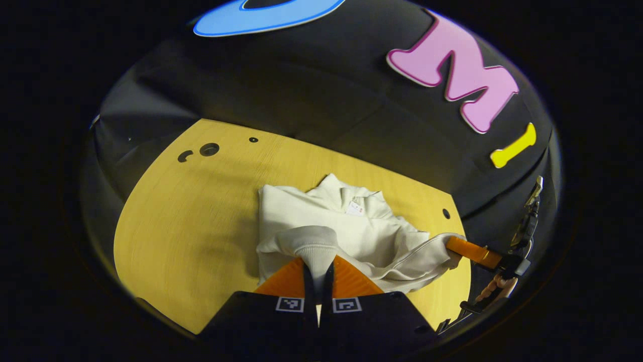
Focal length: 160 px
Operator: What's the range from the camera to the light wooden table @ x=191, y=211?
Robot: Estimated at 23 cm.
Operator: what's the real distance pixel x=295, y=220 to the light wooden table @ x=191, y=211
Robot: Just about 21 cm.
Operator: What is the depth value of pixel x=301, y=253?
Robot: Roughly 12 cm.
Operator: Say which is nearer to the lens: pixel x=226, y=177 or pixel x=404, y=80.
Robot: Pixel x=404, y=80, by the look of it.
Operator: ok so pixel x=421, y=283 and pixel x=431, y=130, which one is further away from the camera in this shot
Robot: Pixel x=431, y=130 is farther.
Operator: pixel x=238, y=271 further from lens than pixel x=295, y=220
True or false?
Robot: false
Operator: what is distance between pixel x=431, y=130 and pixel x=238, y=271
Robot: Close to 51 cm.
